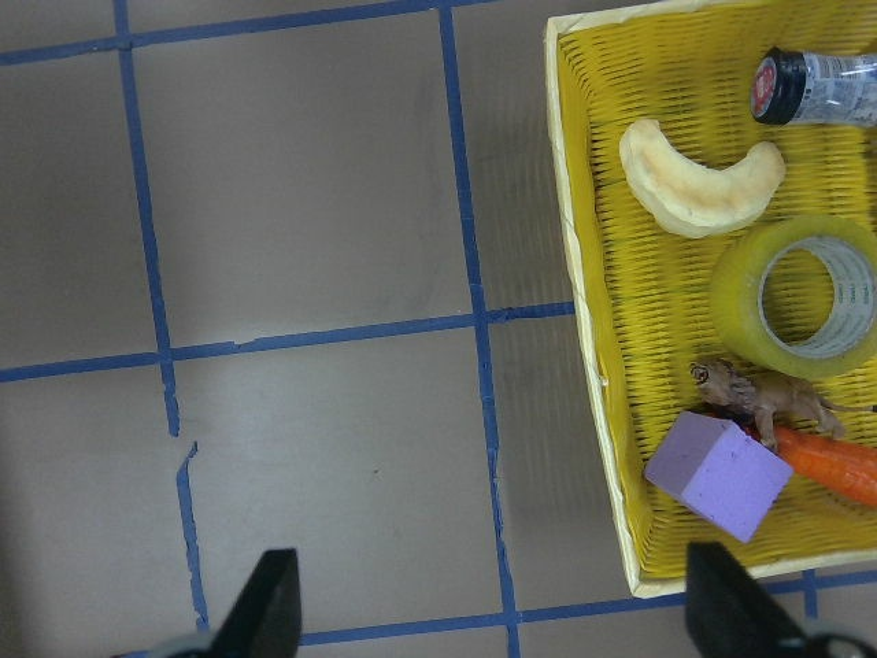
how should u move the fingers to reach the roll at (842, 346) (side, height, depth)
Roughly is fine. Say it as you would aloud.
twenty-six centimetres to the right / two centimetres up / twenty-nine centimetres forward
